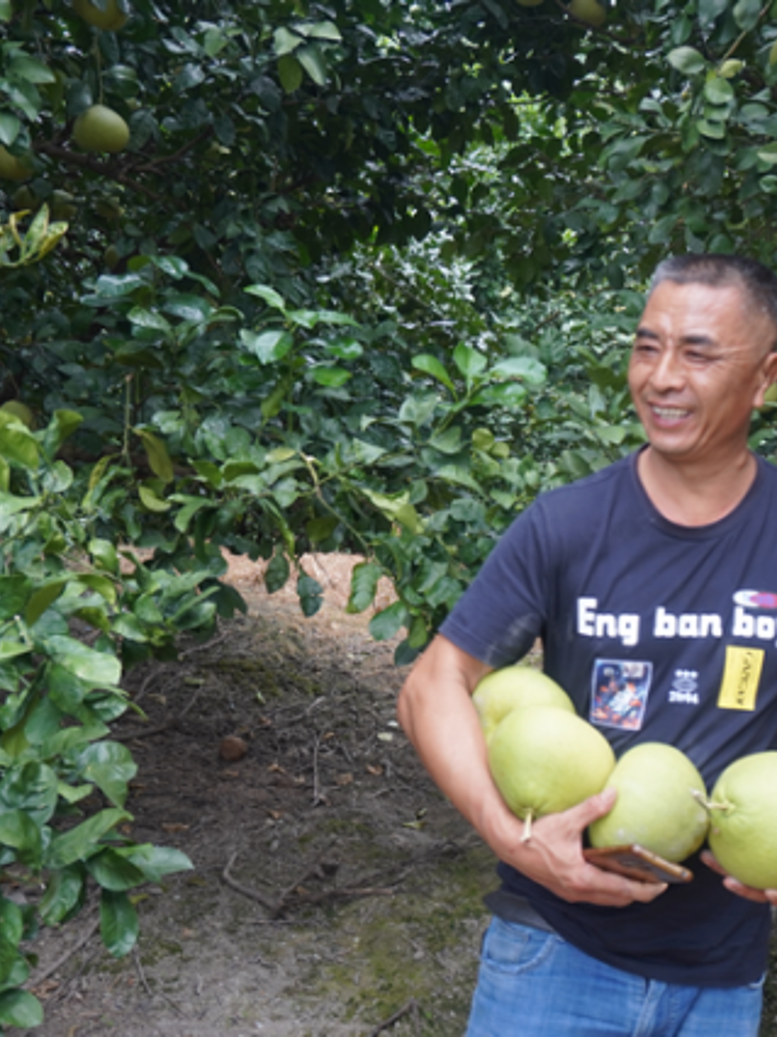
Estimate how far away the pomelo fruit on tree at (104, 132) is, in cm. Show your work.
Endpoints: (72, 129), (130, 129)
Real size: about 16.4 cm
Apparent size = 130 - 72 = 58 px
Focal length: about 1010 px
Distance = focal length * real size / apparent size = 1010 * 16.4 / 58 = 285.6 cm
